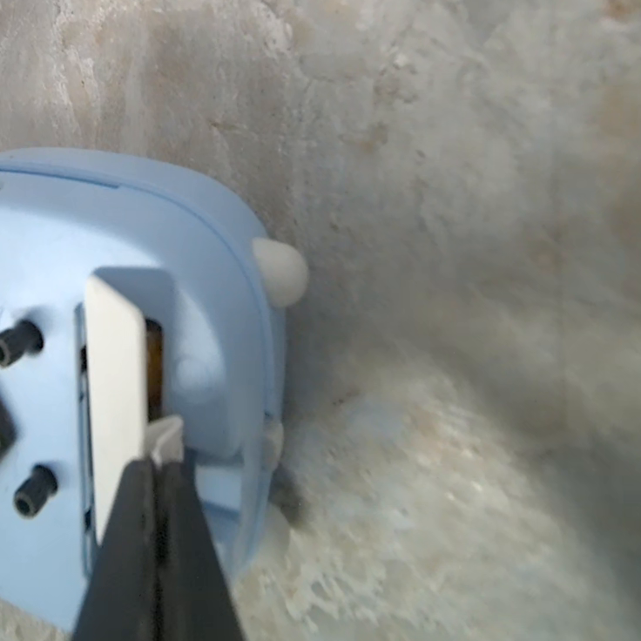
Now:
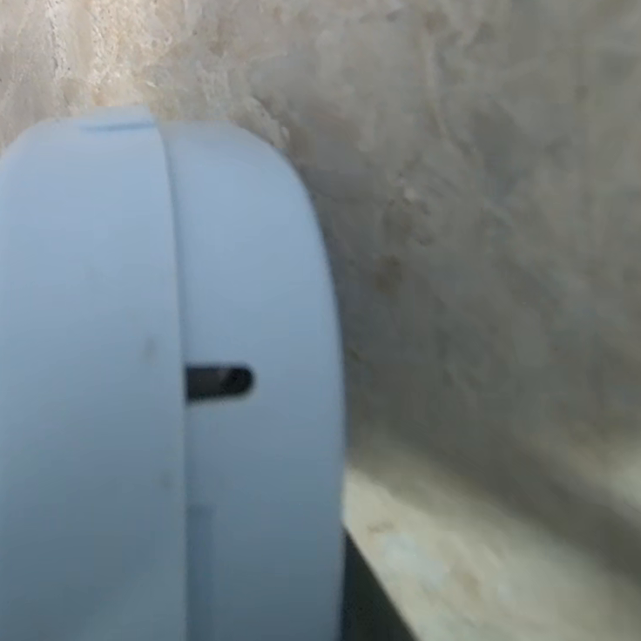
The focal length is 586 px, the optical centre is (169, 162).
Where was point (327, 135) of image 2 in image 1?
[328, 22]
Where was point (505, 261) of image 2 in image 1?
[481, 100]
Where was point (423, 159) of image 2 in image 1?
[415, 25]
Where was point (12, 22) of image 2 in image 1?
out of view
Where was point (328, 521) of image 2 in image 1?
moved
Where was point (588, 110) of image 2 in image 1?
out of view
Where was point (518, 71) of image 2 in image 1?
out of view
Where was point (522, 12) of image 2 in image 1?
out of view
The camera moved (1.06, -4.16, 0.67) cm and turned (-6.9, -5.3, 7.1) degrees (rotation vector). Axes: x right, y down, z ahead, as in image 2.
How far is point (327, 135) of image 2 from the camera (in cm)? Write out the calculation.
Same point in image 1: (328, 22)
Lens distortion: small, but non-square pixels can throw off triangulation
Depth ~ 10.8 cm
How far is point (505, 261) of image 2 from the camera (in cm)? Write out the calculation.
Same point in image 1: (481, 100)
Lens distortion: small, but non-square pixels can throw off triangulation
Depth ~ 8.4 cm
